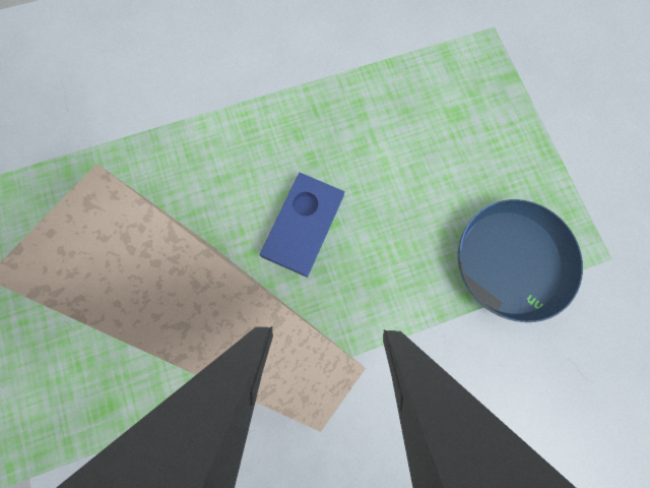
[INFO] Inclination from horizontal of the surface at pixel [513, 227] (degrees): 0
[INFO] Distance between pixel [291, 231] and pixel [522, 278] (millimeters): 164
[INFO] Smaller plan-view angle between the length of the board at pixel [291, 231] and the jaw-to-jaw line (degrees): 68
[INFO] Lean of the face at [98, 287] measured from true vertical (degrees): 45
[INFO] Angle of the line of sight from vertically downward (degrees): 12
